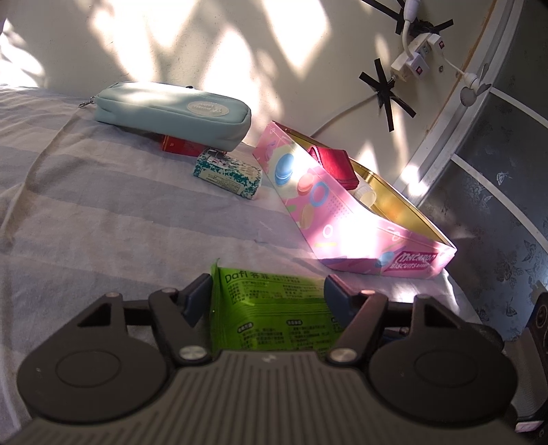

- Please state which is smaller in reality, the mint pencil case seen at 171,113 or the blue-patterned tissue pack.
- the blue-patterned tissue pack
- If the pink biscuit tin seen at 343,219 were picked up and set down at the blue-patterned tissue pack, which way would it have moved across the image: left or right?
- left
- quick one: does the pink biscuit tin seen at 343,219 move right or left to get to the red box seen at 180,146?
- left
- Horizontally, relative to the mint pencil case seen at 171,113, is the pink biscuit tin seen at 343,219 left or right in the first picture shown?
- right
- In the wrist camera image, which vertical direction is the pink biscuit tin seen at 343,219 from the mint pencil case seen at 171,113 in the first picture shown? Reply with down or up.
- down
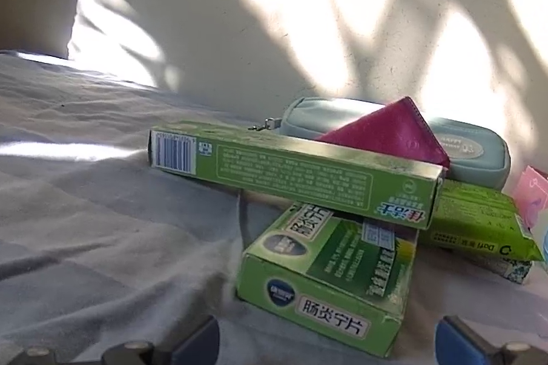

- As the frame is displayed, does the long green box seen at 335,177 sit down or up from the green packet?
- up
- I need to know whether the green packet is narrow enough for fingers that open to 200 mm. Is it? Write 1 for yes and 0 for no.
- 1
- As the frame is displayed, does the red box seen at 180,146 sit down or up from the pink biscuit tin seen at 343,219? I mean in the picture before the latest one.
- up
